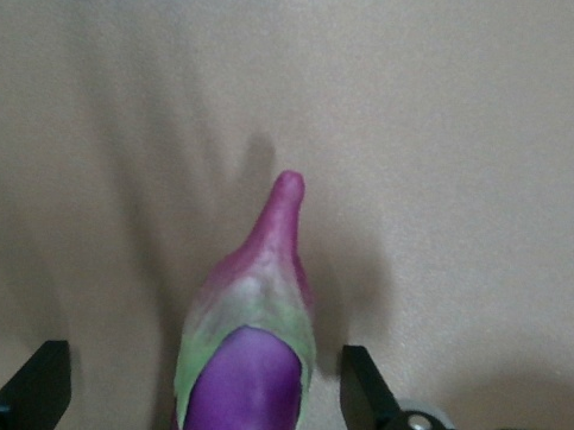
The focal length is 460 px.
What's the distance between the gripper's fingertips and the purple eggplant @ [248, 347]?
5.8 centimetres
